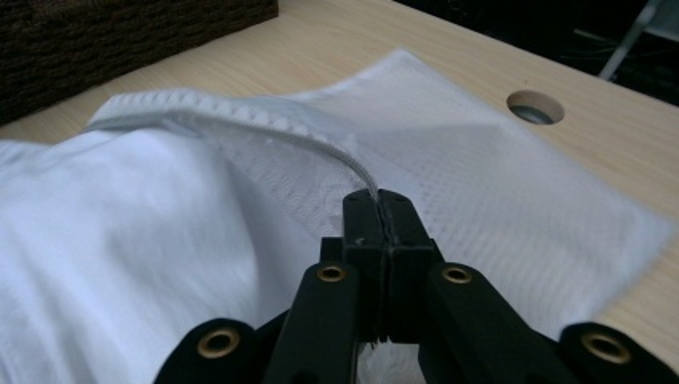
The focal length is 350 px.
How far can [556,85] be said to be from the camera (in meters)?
0.33

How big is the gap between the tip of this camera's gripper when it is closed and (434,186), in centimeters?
15.6

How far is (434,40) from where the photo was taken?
384mm

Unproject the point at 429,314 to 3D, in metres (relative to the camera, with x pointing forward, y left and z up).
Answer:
(0.070, -0.018, -0.025)

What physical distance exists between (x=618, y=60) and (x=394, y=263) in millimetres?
1592

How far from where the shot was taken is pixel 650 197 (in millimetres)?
249

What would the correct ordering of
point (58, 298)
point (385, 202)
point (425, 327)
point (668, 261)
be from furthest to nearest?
point (668, 261) > point (58, 298) > point (385, 202) > point (425, 327)

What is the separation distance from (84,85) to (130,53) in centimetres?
5.2

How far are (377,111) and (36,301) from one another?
10.25 inches

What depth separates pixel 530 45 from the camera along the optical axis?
133.3 centimetres

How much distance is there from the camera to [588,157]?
27.4 cm

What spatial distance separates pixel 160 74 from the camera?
35.1 cm

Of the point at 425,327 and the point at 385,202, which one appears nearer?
the point at 425,327

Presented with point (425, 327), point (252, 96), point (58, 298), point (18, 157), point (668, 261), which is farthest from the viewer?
point (252, 96)

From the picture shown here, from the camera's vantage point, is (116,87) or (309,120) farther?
(116,87)

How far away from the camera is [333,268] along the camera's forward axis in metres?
0.07

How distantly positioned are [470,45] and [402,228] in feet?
1.19

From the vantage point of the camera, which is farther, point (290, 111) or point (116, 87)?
point (116, 87)

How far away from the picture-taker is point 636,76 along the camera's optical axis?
1.40 metres

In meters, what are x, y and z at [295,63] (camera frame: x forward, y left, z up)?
(0.359, 0.045, 0.133)

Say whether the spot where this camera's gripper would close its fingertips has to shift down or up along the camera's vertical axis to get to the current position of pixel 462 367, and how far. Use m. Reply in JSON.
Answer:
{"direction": "down", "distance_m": 0.021}

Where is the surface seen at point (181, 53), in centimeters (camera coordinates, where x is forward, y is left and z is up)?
(37.4, 17.0, 15.0)

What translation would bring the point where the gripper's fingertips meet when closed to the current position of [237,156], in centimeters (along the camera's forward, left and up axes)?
(8.5, 6.6, 2.7)

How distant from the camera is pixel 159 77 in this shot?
1.138ft

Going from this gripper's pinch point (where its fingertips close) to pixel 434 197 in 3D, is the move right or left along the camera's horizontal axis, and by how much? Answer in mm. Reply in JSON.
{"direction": "right", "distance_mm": 60}

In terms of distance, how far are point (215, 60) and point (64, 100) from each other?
0.14m

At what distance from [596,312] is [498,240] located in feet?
0.21
